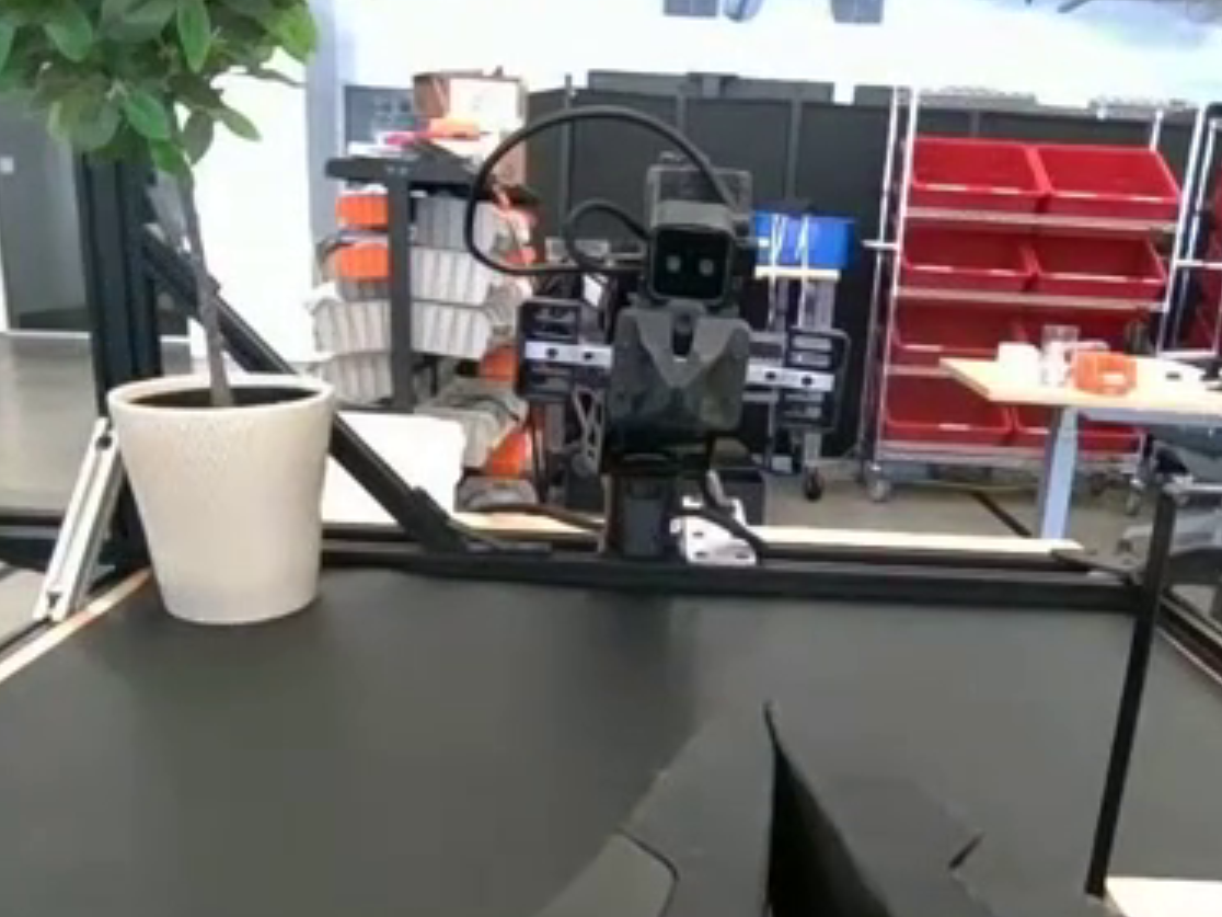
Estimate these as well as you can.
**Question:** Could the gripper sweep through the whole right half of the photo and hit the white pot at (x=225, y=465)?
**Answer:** no

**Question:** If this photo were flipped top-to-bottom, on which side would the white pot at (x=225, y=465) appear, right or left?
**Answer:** left

